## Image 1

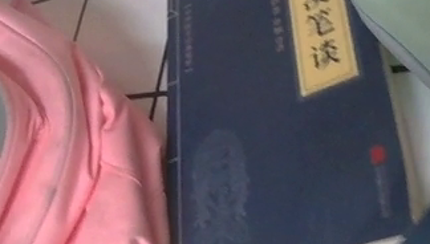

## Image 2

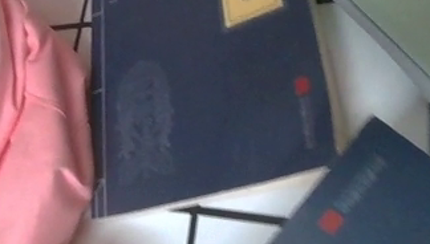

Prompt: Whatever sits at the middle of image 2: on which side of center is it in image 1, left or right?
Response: Right.

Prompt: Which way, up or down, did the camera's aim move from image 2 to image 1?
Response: Up.

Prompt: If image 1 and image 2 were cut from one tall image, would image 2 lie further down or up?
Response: Down.

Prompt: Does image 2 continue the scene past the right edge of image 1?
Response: Yes.

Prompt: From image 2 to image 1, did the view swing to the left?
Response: Yes.

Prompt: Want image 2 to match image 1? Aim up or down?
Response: Up.

